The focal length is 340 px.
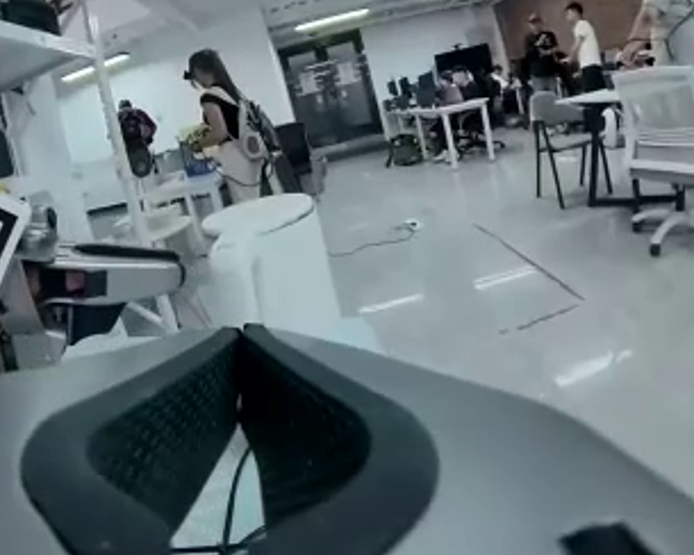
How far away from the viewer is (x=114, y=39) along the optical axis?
2.990 m

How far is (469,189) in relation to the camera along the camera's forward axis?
11.397 feet

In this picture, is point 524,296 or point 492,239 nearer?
point 524,296

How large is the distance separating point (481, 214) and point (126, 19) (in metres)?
4.489

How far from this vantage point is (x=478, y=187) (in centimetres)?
345.0

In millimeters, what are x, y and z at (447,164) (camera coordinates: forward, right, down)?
(4549, 1388, -1425)

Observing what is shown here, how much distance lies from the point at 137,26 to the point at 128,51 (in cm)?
45.8

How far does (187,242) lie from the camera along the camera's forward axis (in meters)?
3.114

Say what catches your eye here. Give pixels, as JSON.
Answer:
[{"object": "kettle", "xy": [271, 249]}]

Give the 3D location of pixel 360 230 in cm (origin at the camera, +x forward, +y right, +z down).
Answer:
(305.8, 12.4, -39.6)

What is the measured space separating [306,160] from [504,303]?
291.9cm

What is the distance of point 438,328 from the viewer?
177.0cm

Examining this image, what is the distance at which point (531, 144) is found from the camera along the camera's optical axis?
14.835 feet

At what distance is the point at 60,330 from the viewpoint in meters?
0.209

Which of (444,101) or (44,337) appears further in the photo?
(444,101)

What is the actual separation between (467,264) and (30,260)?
7.461ft

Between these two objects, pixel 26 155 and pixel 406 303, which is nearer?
pixel 26 155

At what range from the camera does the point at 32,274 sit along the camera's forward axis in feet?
0.595
